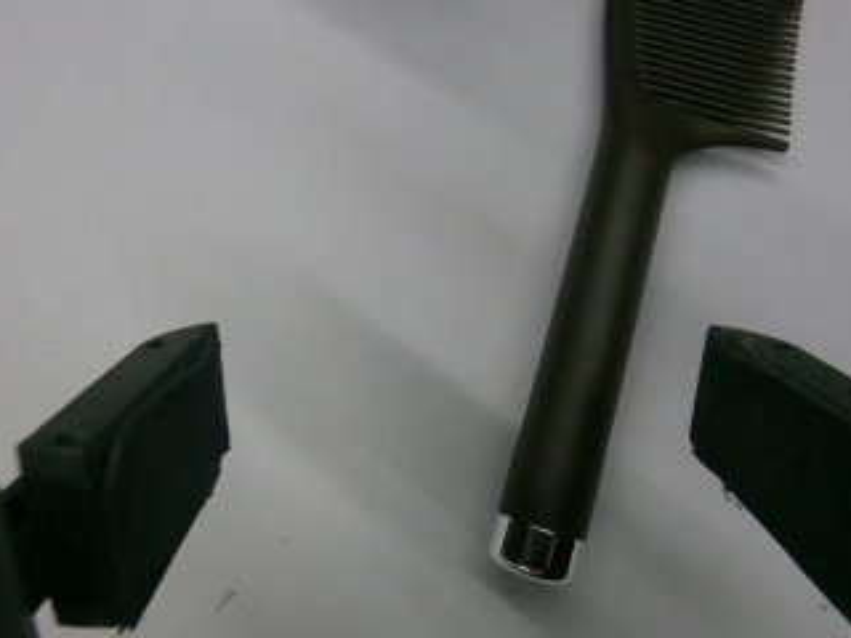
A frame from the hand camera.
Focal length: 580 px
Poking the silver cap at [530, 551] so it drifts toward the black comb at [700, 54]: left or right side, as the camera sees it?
left

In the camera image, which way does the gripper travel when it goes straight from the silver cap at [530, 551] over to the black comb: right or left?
right

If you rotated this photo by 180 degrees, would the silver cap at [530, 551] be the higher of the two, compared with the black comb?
yes

